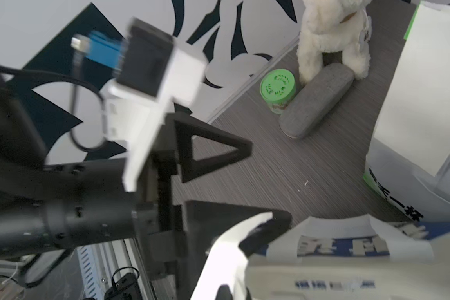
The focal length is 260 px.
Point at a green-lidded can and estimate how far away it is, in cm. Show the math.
Pixel: (278, 83)
Opposite edges: (267, 103), (290, 71)
Span in the image = √((290 − 267)² + (103 − 71)²) = 39 px
True span ≈ 7.1 cm
Distance from the camera = focal length × true span ÷ span in the image = 260 × 7.1 ÷ 39 = 47.3 cm
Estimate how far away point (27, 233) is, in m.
0.16
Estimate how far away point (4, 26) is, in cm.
36.5
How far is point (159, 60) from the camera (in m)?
0.14
